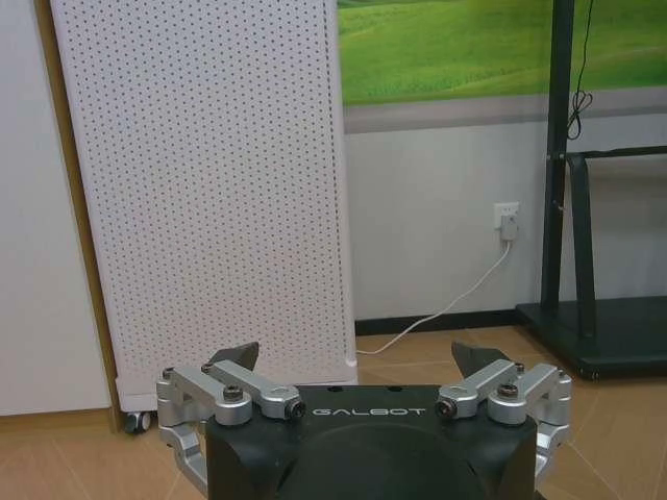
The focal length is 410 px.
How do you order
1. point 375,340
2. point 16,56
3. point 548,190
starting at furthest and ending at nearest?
point 375,340 → point 548,190 → point 16,56

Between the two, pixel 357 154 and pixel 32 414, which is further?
pixel 357 154

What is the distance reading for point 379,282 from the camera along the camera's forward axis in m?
1.403

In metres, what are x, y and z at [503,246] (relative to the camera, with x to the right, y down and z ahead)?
(0.573, -0.034, 1.385)

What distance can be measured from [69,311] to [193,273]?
0.933ft

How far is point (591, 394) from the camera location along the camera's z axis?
1001 mm

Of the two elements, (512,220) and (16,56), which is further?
(512,220)

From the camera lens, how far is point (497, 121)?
1.299m

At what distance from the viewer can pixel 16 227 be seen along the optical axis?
2.758ft

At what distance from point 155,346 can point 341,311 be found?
422mm

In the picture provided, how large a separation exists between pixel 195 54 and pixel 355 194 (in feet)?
2.168

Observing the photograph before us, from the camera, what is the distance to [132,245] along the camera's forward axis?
0.865 meters

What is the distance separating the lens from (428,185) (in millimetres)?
1338

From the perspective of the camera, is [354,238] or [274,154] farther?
[354,238]

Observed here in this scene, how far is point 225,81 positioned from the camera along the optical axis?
801 millimetres

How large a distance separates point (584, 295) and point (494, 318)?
1.210 feet

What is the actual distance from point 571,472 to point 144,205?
0.984m

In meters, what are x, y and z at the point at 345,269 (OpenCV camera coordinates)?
(0.023, 0.028, 0.887)

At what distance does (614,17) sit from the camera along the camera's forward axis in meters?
1.241

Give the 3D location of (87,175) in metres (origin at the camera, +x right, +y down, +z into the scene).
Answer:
(-0.507, -0.166, 0.833)

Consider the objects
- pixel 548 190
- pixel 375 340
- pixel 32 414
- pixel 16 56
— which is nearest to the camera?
pixel 16 56

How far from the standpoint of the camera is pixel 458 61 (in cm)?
125.8

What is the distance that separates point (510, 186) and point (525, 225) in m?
0.144
